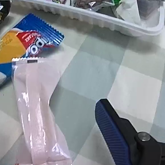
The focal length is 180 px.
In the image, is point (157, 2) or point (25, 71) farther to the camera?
point (157, 2)

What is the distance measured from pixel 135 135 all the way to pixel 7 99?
123 millimetres

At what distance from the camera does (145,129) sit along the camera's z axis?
0.15 meters

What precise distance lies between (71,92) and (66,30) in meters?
0.09

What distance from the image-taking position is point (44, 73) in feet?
0.51

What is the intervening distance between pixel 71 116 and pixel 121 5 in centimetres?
13.0

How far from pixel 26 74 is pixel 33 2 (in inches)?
4.86

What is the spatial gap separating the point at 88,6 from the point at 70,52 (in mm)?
72

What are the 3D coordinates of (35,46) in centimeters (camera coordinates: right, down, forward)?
(-4.7, -3.7, 16.9)

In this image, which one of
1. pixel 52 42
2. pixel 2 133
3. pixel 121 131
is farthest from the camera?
pixel 52 42

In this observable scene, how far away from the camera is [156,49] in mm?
205

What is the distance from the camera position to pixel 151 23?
21.3cm

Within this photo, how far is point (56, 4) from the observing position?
19.7 cm

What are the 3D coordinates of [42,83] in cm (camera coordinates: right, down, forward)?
(-3.4, 0.1, 14.7)

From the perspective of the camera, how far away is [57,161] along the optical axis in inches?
5.06

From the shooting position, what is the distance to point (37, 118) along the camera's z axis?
0.426ft

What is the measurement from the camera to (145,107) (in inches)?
6.42

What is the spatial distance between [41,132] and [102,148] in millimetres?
54

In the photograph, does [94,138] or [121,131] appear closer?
[121,131]

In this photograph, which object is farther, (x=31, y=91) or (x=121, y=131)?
(x=31, y=91)

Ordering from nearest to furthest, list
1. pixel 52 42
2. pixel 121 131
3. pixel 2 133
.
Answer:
1. pixel 121 131
2. pixel 2 133
3. pixel 52 42

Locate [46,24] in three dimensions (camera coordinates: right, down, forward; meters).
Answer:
(-0.041, -0.066, 0.187)

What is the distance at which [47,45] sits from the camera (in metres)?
0.18
